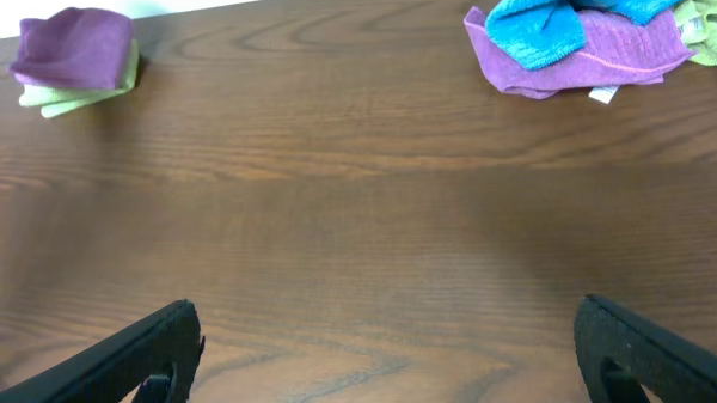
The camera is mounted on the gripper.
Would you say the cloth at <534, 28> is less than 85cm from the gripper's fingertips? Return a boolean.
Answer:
True
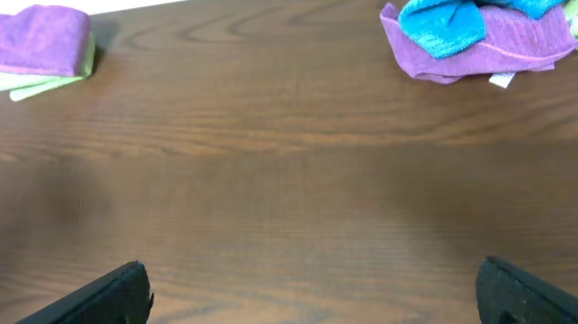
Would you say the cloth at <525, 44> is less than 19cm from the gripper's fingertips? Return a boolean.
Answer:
False
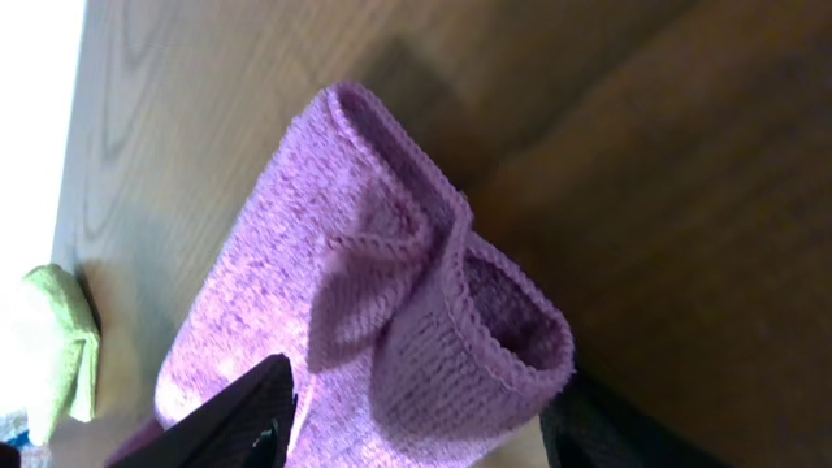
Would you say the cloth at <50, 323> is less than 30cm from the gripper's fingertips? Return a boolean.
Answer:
False
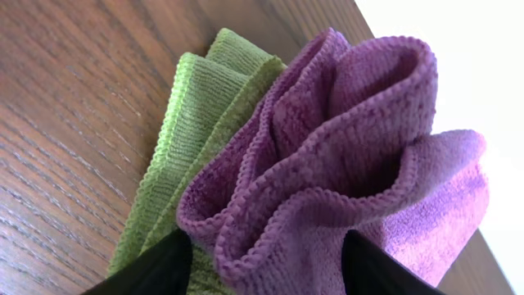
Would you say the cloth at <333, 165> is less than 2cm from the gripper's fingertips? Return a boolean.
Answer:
False
